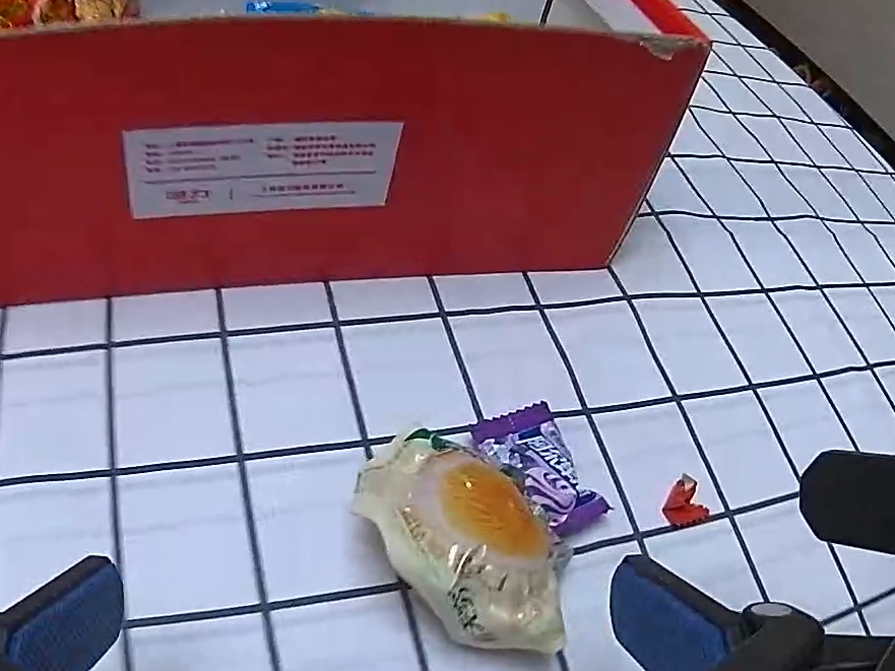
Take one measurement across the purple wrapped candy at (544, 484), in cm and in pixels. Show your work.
Actual size ~ 4.5 cm
Endpoints: (502, 415), (575, 534)
Size in the image = sqrt((575 - 502)**2 + (534 - 415)**2) = 140 px
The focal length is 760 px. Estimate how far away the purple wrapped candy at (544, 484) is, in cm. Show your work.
Depth = focal length * actual size / size in the image = 760 * 4.5 / 140 = 24.4 cm
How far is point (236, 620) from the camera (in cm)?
19.5
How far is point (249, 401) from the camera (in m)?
0.238
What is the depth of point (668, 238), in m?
0.316
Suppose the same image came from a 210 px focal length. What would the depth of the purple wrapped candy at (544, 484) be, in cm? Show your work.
Depth = focal length * actual size / size in the image = 210 * 4.5 / 140 = 6.8 cm
